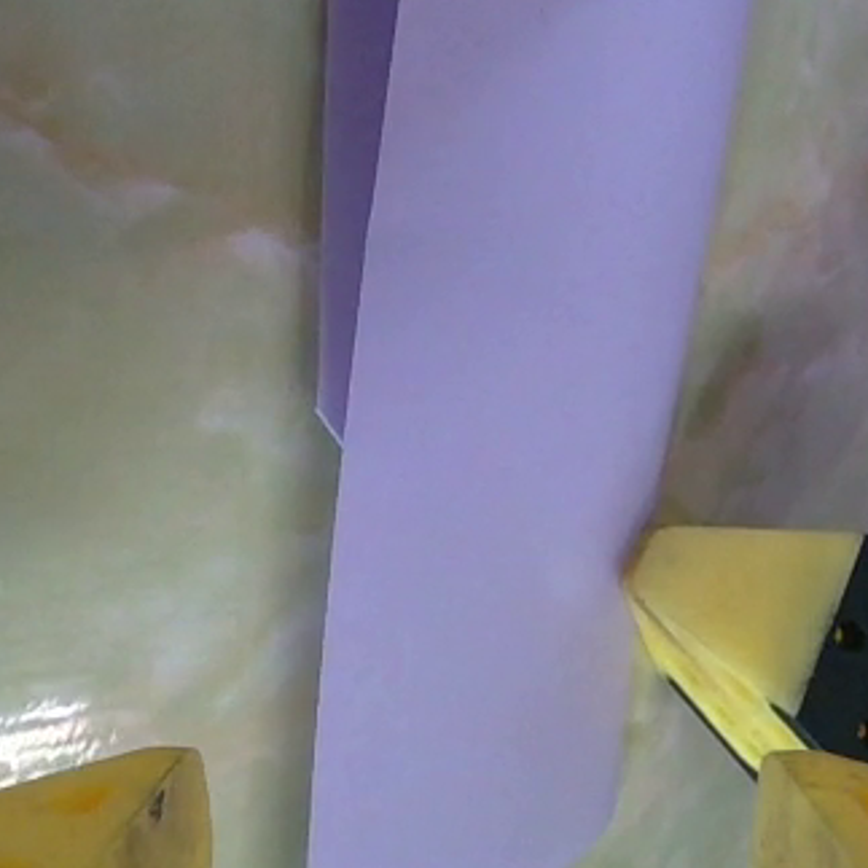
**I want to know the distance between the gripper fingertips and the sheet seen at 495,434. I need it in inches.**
Around 3.4 inches to the sheet seen at 495,434.

